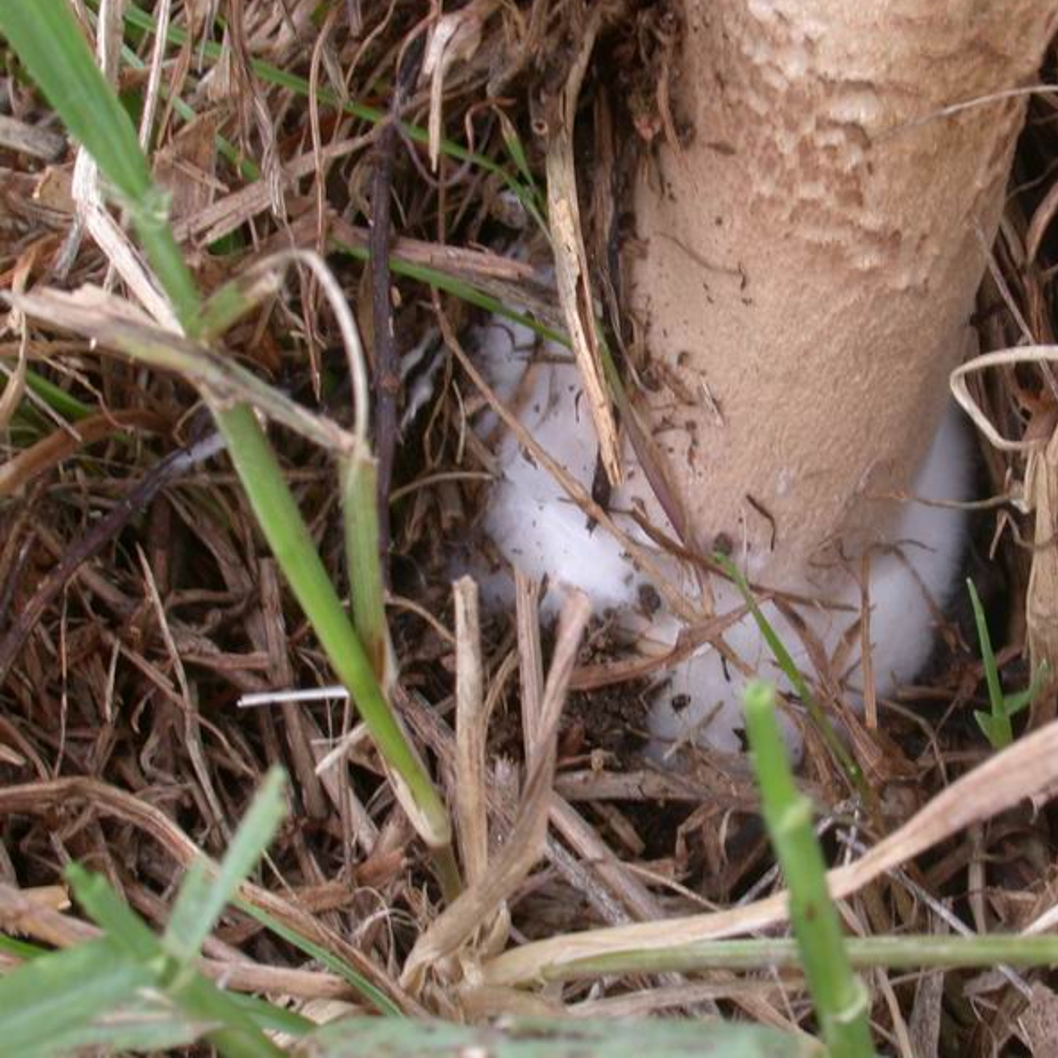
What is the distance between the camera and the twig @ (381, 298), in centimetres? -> 17.2cm
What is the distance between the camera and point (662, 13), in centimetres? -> 16.7cm
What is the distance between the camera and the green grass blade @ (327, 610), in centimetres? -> 12.9cm
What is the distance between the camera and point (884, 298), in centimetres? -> 16.5cm
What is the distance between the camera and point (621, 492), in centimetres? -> 18.1cm
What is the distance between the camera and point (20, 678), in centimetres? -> 17.1cm
